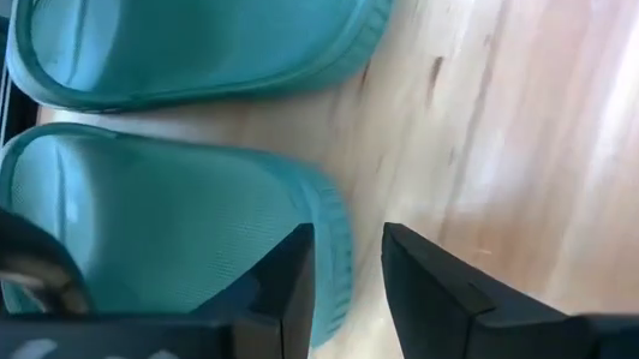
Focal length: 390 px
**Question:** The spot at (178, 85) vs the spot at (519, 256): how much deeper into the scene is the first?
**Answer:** About 2.3 inches further away.

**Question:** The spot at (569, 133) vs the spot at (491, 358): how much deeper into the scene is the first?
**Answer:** About 2.3 inches further away.

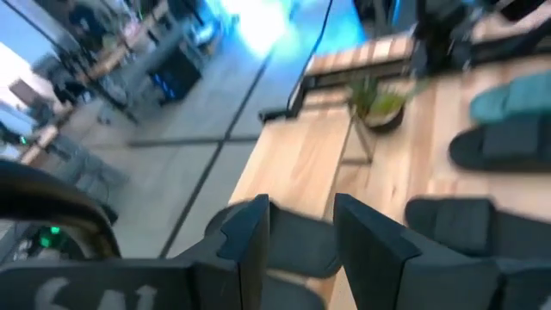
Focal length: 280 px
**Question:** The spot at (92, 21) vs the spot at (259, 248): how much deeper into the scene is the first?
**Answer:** About 124.6 inches further away.

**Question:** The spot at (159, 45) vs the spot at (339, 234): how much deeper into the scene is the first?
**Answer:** About 127.2 inches further away.

